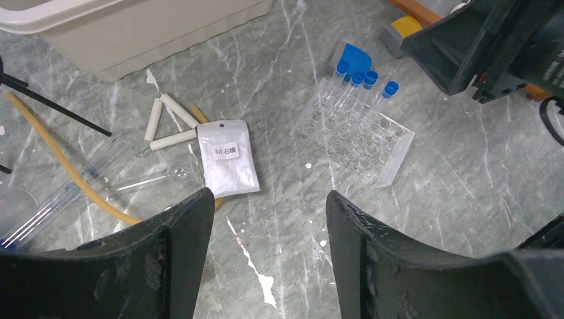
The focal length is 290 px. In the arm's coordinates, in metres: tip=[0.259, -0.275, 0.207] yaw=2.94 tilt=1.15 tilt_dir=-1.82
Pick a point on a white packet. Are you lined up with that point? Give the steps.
White packet: pixel (229, 173)
Going straight down, the gripper lands at: (255, 218)
Error right in the image ≈ -0.033 m
Error up in the image ≈ 0.049 m
Image right, in the arm's axes = (cos(yaw), sin(yaw)) = (cos(2.94), sin(2.94)) = (-0.980, 0.200)
Image up, in the arm's axes = (-sin(yaw), cos(yaw)) = (-0.200, -0.980)
Move = error right × image right + error up × image up = -0.033 × (-0.980, 0.200) + 0.049 × (-0.200, -0.980) = (0.023, -0.055) m
Target = tip + move = (0.259, -0.275) + (0.023, -0.055) = (0.282, -0.330) m
Distance to move = √(0.023² + (-0.055)²) = 0.060 m
Lined up (within 0.02 m)? 0.060 ≥ 0.02, so no
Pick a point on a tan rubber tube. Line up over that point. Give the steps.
Tan rubber tube: pixel (118, 212)
Going straight down, the gripper lands at: (255, 218)
Error right in the image ≈ -0.145 m
Error up in the image ≈ 0.001 m
Image right, in the arm's axes = (cos(yaw), sin(yaw)) = (cos(2.94), sin(2.94)) = (-0.980, 0.200)
Image up, in the arm's axes = (-sin(yaw), cos(yaw)) = (-0.200, -0.980)
Move = error right × image right + error up × image up = -0.145 × (-0.980, 0.200) + 0.001 × (-0.200, -0.980) = (0.142, -0.030) m
Target = tip + move = (0.259, -0.275) + (0.142, -0.030) = (0.401, -0.305) m
Distance to move = √(0.142² + (-0.030)²) = 0.145 m
Already lined up (within 0.02 m)? 0.145 ≥ 0.02, so no
